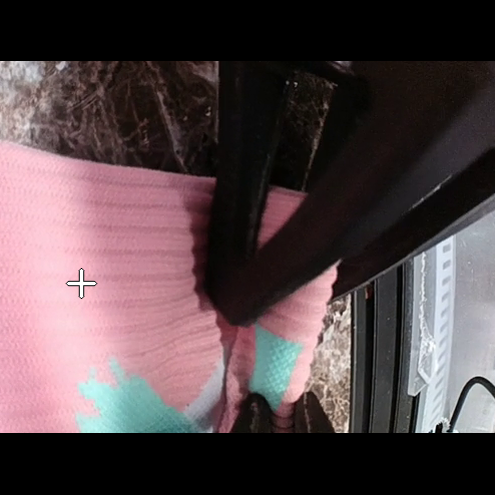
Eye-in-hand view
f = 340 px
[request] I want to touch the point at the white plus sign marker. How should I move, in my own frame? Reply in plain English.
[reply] The arm brings its fingertips to the point at the white plus sign marker by translating the gripper 4.0 centimetres left, 5.2 centimetres up and 1.2 centimetres back.
